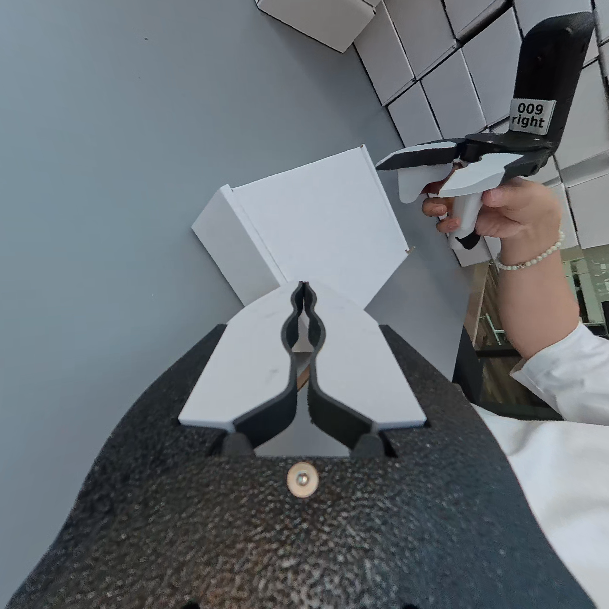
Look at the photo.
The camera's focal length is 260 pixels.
The estimated depth of point column 514, row 154 from the camera is 23 centimeters.
The estimated depth of point column 564, row 485 from the camera is 30 centimeters.
The estimated depth of point column 203, row 25 from the camera is 21 centimeters.
The estimated depth of point column 173, row 422 from the camera is 6 centimeters.
The estimated depth of point column 555, row 483 from the camera is 30 centimeters.
The estimated depth of point column 9, row 133 from the camera is 12 centimeters.
The distance from the camera to point column 271, row 296 is 11 centimeters.
